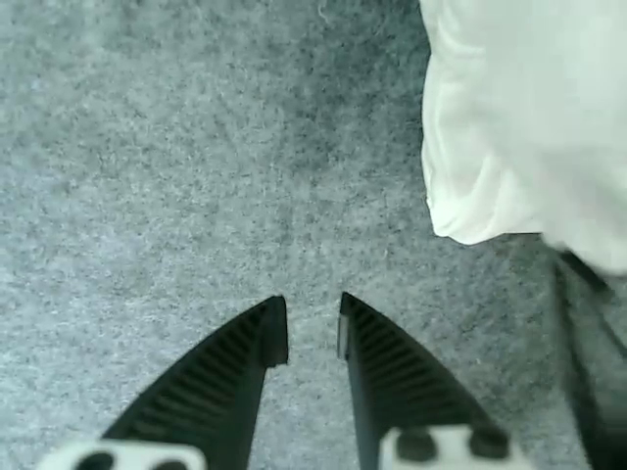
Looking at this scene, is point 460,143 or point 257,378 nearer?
point 257,378

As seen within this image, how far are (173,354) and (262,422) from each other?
0.199 ft

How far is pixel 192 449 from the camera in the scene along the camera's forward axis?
0.246 ft

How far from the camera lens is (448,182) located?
0.156 m

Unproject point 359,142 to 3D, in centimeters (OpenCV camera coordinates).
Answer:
(1.6, -3.2, 15.2)

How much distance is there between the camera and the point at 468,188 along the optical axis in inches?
6.14

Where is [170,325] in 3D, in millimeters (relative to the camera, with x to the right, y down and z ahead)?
(-60, 38, 188)

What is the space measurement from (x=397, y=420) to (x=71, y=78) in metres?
0.134

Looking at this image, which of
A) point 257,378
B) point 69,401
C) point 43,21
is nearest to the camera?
point 257,378

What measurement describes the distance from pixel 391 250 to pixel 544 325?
0.281ft

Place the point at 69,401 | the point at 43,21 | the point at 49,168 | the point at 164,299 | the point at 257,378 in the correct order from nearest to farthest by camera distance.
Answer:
the point at 257,378 → the point at 43,21 → the point at 49,168 → the point at 164,299 → the point at 69,401

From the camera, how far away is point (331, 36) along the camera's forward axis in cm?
13.5

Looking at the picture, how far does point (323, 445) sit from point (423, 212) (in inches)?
5.36

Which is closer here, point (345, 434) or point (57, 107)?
point (57, 107)

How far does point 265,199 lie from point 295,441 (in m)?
0.137

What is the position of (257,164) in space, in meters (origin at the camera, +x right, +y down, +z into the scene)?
(-0.019, -0.025, 0.154)

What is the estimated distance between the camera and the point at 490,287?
0.619 ft

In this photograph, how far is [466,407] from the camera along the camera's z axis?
8.4 centimetres

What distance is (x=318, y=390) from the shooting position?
211 mm

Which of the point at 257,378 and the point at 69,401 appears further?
the point at 69,401

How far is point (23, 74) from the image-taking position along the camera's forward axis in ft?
0.443

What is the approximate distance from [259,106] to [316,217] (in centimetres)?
4.6

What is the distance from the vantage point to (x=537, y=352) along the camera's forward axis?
0.210 metres
